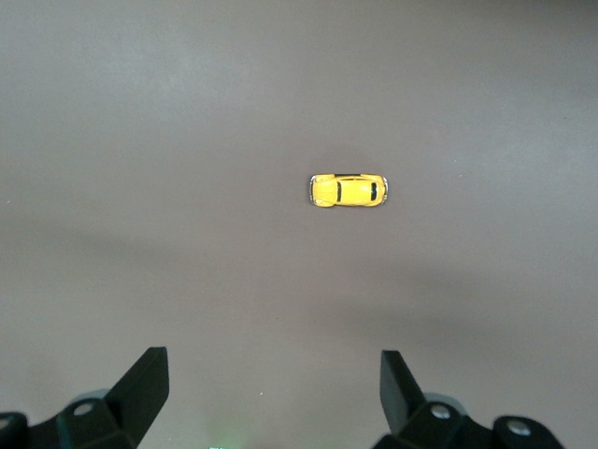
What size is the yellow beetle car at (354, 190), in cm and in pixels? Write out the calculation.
Real size: about 11.3 cm
Endpoints: (309, 190), (387, 190)
Apparent size = 387 - 309 = 78 px
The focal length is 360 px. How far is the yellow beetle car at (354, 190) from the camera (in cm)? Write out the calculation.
Distance = focal length * real size / apparent size = 360 * 11.3 / 78 = 52.2 cm
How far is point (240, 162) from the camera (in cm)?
54.3
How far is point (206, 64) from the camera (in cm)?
51.7
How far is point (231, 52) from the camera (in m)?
0.51
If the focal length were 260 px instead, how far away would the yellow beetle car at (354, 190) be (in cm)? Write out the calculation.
Distance = focal length * real size / apparent size = 260 * 11.3 / 78 = 37.7 cm
